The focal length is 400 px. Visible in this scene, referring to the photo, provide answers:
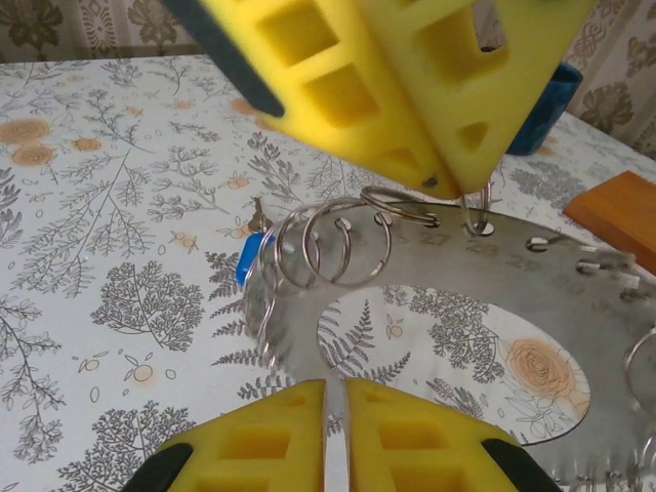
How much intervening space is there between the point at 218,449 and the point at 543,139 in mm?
474

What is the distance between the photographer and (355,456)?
6.1 cm

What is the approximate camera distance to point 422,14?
4.8 cm

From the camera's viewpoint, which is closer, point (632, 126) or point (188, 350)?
point (188, 350)

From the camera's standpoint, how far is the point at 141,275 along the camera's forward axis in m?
0.247

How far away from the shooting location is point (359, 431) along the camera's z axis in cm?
6.7

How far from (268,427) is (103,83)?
0.457m

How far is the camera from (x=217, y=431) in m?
0.068

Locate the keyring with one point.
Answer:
(492,297)

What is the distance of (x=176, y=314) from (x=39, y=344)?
0.068 meters

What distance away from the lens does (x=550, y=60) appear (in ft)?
0.156

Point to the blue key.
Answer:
[246, 262]

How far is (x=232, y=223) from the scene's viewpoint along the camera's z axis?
11.52 inches

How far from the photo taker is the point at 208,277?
0.834ft

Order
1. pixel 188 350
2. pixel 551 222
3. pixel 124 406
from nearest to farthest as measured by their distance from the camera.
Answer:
pixel 124 406, pixel 188 350, pixel 551 222

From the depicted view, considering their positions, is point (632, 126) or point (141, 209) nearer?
point (141, 209)

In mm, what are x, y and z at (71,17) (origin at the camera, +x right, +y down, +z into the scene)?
(-312, -274, 475)

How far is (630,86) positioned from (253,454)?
0.637 meters

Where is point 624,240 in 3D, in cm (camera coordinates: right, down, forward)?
(25.0, -0.5, 33.7)
